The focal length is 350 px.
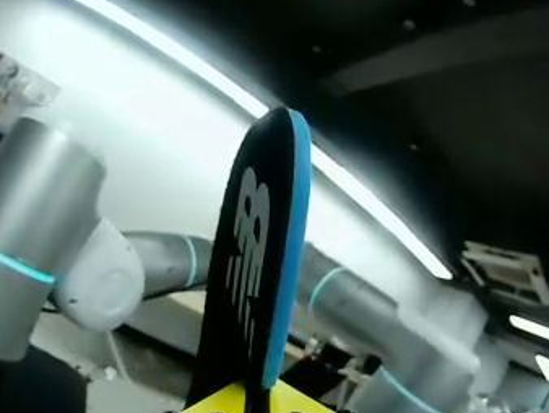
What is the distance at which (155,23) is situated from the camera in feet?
8.151

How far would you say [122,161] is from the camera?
2818 mm

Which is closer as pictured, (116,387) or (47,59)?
(116,387)

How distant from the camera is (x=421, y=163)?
11.898 ft

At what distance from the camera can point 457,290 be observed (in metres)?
4.733

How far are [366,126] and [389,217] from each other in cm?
104.7

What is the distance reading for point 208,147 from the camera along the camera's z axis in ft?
10.401

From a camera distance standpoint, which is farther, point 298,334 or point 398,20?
point 298,334

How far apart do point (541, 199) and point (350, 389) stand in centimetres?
298.2

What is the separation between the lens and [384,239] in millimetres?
4181

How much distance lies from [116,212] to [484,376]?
6762mm

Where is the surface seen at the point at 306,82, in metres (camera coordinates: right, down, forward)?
(0.319, -1.245, 3.264)

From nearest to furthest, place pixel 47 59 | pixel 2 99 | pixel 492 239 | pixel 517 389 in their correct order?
1. pixel 2 99
2. pixel 47 59
3. pixel 492 239
4. pixel 517 389

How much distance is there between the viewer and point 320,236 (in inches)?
147.33

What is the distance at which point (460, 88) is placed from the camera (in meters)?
2.426

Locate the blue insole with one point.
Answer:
(255, 241)

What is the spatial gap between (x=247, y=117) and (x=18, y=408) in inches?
124.71

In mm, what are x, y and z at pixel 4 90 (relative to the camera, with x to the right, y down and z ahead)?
(-2443, -1175, 2306)
